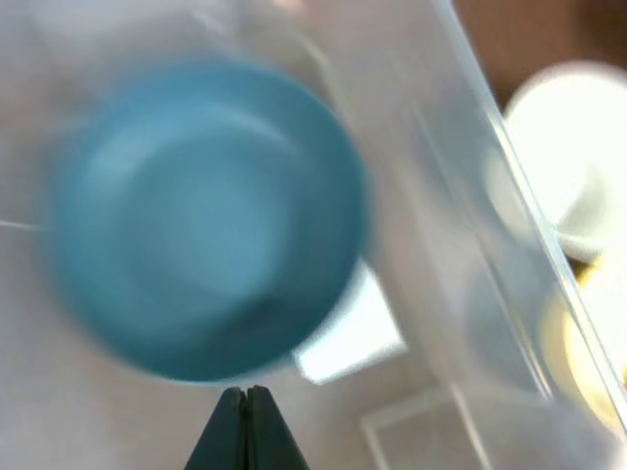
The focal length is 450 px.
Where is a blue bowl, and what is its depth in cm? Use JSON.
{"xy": [209, 209], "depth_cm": 32.9}
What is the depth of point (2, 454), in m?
0.313
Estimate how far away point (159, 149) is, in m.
0.319
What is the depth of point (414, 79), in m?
0.363
